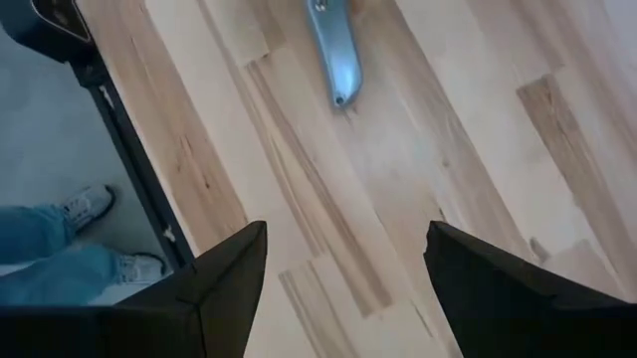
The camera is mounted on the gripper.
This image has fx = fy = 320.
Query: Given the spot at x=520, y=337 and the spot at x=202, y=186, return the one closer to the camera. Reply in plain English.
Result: The spot at x=520, y=337 and the spot at x=202, y=186 differ in depth, and the closer of them is the spot at x=520, y=337.
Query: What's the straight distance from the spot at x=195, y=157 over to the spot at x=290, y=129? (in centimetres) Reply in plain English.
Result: Straight-line distance, the spot at x=195, y=157 to the spot at x=290, y=129: 7.8 centimetres.
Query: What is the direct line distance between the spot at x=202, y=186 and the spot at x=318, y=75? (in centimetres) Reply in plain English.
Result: The spot at x=318, y=75 lies at a distance from the spot at x=202, y=186 of about 12.5 centimetres.
